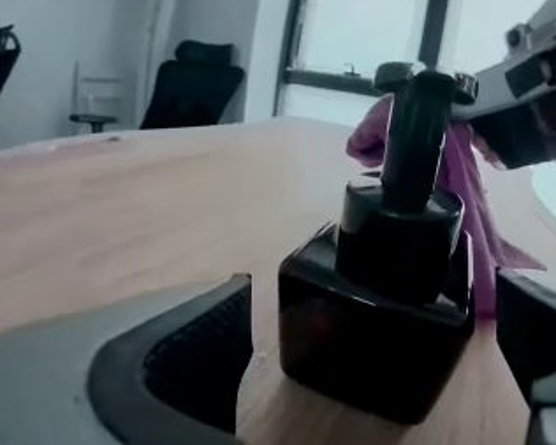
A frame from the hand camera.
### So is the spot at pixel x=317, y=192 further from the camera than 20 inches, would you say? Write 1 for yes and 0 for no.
0

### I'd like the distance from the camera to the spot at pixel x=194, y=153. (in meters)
0.411

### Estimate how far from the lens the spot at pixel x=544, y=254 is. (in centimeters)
18.3

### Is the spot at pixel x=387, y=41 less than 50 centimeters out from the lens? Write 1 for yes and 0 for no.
0

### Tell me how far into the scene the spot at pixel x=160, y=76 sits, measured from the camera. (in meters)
1.366

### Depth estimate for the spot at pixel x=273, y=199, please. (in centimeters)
28.8

